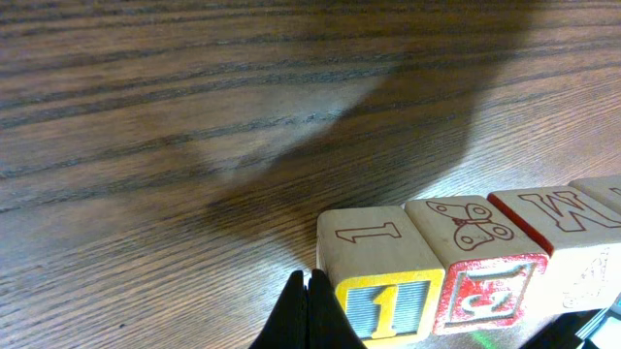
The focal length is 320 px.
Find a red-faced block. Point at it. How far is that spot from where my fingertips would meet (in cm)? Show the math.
Where the fingertips would meet: at (308, 286), depth ≈ 9.5 cm
Red-faced block: at (492, 258), depth ≈ 8.2 cm
Ahead = object depth - fingertip depth = 8.2 - 9.5 = -1.3 cm
Right of the fingertips ≈ 4.9 cm
Down from the fingertips ≈ -1.2 cm
Distance = √(ahead² + right² + down²) = √((-1.3)² + 4.9² + (-1.2)²) = 5.2 cm
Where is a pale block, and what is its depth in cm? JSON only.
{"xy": [378, 261], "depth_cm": 8.3}
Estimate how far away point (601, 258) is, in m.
0.09
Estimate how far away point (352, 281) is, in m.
0.08
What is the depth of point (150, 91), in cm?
6.8
